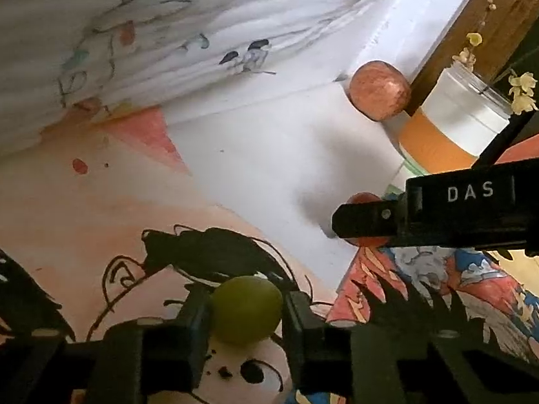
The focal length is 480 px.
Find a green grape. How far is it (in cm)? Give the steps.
Location: (246, 304)
Endpoints: (245, 275), (249, 343)
Apparent size = sqrt((249 - 245)**2 + (343 - 275)**2) = 68 px
Actual size ~ 2.4 cm
Distance = focal length * actual size / apparent size = 480 * 2.4 / 68 = 16.9 cm
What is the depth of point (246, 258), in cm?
21.4
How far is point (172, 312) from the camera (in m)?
0.167
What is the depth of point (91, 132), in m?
0.196
